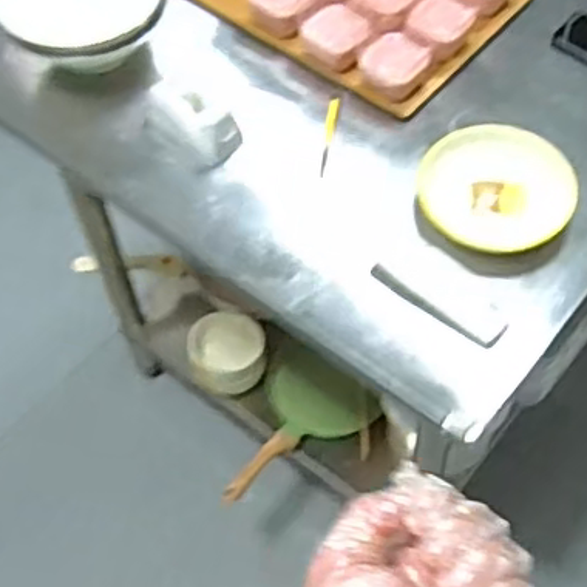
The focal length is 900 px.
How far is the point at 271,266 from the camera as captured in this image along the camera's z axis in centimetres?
96.4

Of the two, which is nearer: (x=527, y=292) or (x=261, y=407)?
(x=527, y=292)

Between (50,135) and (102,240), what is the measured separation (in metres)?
0.307

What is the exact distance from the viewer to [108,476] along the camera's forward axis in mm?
1724

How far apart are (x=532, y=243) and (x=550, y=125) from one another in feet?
0.608

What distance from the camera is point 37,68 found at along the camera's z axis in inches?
46.72

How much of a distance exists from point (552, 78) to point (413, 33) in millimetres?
186

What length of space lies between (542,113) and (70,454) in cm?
110.8

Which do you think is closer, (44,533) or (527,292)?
(527,292)

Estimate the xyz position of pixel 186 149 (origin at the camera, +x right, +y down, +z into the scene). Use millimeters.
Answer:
(-122, -168, 1067)

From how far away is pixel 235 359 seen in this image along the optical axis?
5.118 feet

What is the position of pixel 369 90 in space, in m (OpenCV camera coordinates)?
(0.095, -0.249, 1.094)

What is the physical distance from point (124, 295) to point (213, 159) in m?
0.626

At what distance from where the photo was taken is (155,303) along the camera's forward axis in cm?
180.3

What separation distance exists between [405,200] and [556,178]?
0.175 metres

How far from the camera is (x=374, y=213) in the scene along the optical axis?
102.5 cm

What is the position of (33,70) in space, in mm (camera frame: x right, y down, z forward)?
(-325, -283, 1187)

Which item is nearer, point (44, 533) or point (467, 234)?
point (467, 234)

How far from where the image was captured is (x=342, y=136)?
107.8 centimetres

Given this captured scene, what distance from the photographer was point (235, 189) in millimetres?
1051

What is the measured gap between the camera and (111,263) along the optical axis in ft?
5.166
